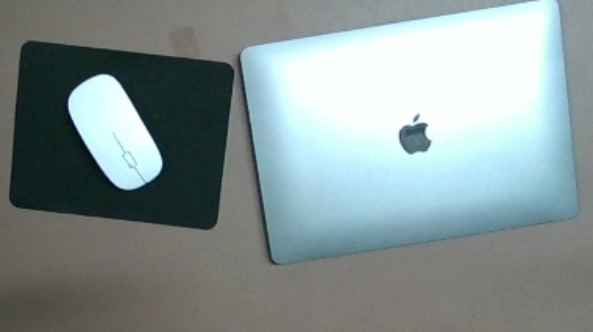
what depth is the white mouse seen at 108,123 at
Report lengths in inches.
22.3 inches

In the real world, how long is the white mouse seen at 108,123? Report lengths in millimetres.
109 millimetres

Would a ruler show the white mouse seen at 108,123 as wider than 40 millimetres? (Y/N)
Y

